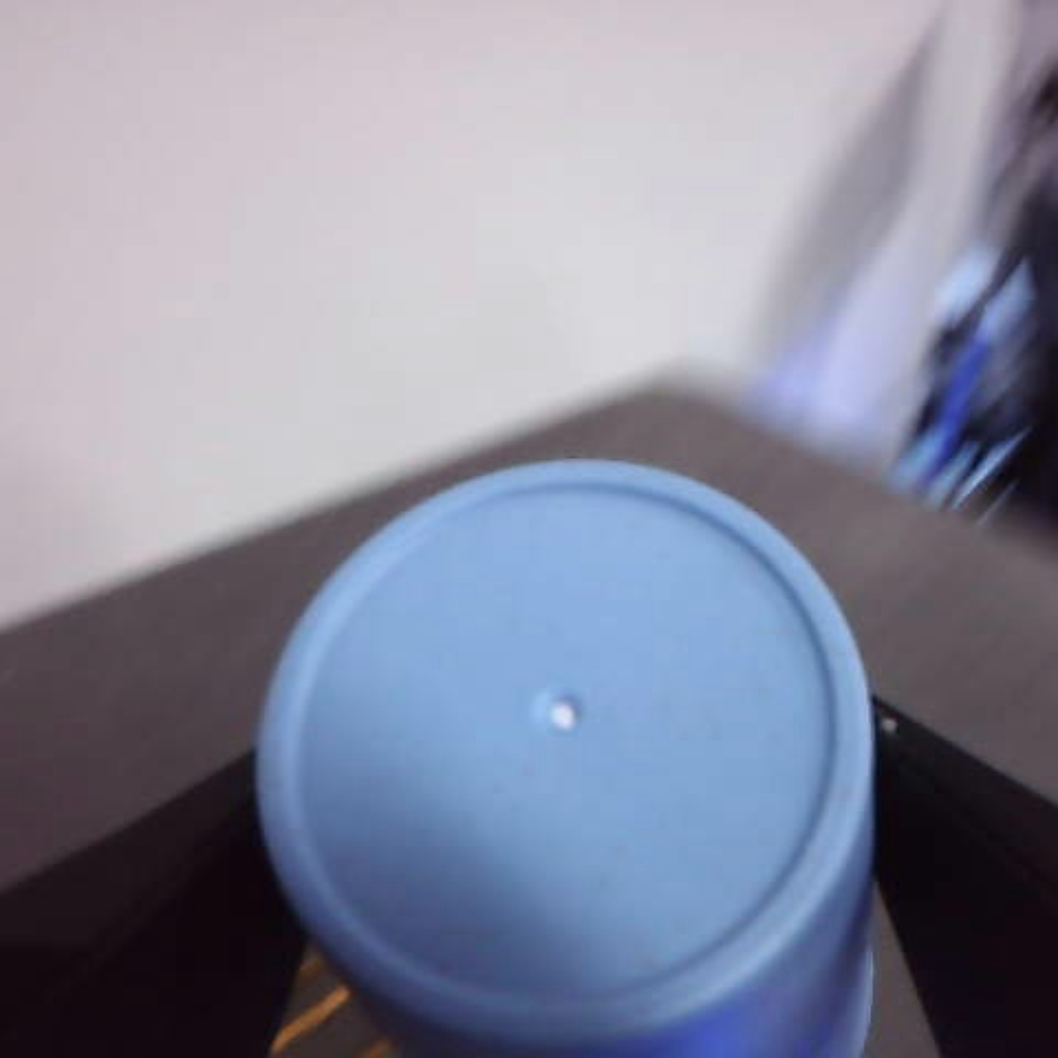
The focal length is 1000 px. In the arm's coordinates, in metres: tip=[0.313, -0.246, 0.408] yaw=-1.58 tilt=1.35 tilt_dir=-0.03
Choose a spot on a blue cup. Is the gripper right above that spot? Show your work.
Blue cup: pixel (565, 739)
Where the gripper would land: (597, 732)
Offset right in the picture ~ -0.005 m
Offset up in the picture ~ -0.031 m
Picture right, in the arm's axes = (cos(yaw), sin(yaw)) = (cos(-1.58), sin(-1.58)) = (-0.009, -1.000)
Picture up, in the arm's axes = (-sin(yaw), cos(yaw)) = (1.000, -0.009)
Move = offset right * picture right + offset up * picture up = -0.005 * (-0.009, -1.000) + (-0.031) * (1.000, -0.009) = (-0.031, 0.005) m
New position = tip + move = (0.313, -0.246) + (-0.031, 0.005) = (0.282, -0.241) m
Length of the move = sqrt((-0.031)**2 + 0.005**2) = 0.031 m
Lined up (within 0.02 m)? 0.031 >= 0.02, so no
